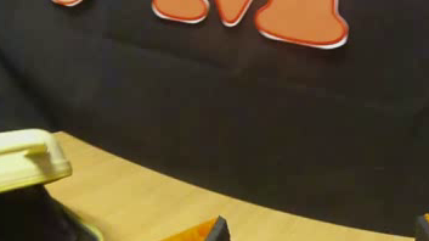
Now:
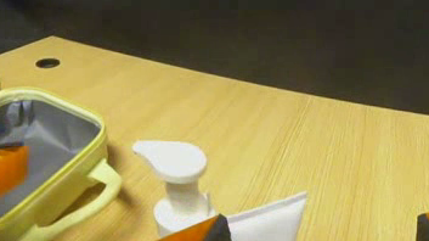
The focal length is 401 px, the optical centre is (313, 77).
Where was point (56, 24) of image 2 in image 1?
[65, 122]
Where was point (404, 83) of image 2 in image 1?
[385, 214]
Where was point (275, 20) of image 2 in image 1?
[263, 150]
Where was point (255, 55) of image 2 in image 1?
[245, 180]
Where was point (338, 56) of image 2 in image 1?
[322, 188]
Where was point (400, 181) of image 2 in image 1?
out of view
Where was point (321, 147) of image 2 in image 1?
out of view
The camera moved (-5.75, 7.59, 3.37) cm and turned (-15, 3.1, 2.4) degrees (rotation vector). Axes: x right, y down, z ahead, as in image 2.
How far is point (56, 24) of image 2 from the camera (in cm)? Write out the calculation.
Match in image 1: (65, 122)
Lens distortion: too large to triangulate
Estimated depth ≈ 76.2 cm
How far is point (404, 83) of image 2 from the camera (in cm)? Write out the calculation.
Match in image 1: (385, 214)
Lens distortion: too large to triangulate
Estimated depth ≈ 67.2 cm
